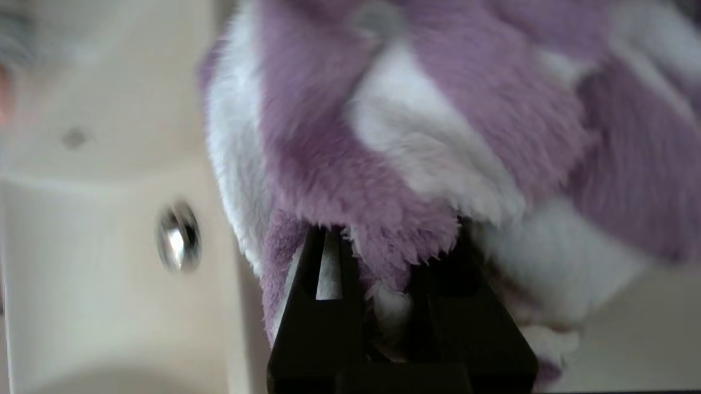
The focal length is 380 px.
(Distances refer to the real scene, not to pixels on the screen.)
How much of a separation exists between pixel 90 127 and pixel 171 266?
166 mm

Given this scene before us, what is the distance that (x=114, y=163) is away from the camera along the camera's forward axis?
0.418m

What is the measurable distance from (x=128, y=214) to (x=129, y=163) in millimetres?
107

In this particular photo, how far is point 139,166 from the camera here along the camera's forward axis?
416 mm

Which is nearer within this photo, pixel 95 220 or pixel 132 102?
pixel 132 102

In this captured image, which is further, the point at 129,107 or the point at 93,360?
the point at 93,360

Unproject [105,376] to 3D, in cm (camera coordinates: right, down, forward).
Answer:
(-31.4, 22.9, 47.7)

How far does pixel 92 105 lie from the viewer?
307 mm

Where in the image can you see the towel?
(414, 98)

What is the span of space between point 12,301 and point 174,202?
34.0 centimetres

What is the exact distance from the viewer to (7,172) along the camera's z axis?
1.621ft

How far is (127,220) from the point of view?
487 mm

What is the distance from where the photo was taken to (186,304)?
40.2cm

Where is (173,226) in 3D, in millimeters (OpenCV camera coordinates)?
(-188, 31, 398)

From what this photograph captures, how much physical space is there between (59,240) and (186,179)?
298 millimetres

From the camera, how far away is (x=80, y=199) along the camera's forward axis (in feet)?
1.698

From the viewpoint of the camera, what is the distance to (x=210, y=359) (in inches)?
14.64
